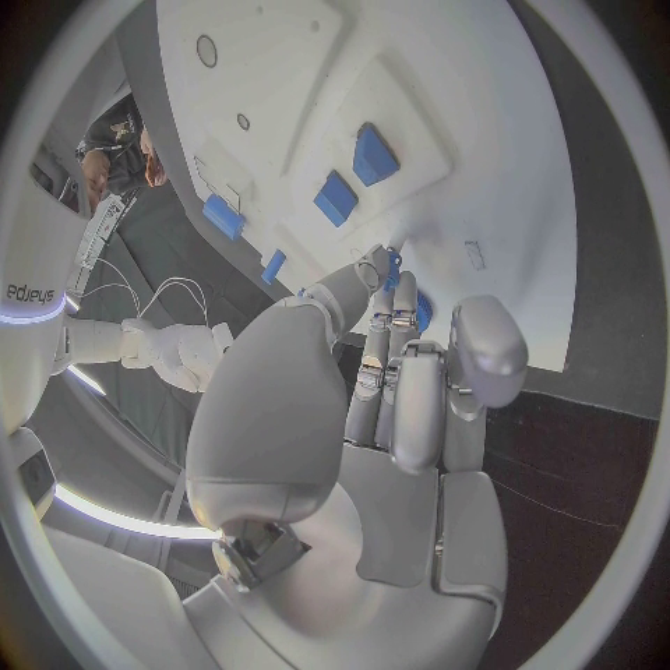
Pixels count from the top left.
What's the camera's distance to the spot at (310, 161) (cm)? 10.2 centimetres
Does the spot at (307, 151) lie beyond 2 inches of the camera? yes
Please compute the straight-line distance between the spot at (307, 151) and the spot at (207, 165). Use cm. 12.4 centimetres
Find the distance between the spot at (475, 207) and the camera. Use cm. 7.2 centimetres
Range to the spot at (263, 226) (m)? 0.231 metres
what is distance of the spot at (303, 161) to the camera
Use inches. 4.4 inches
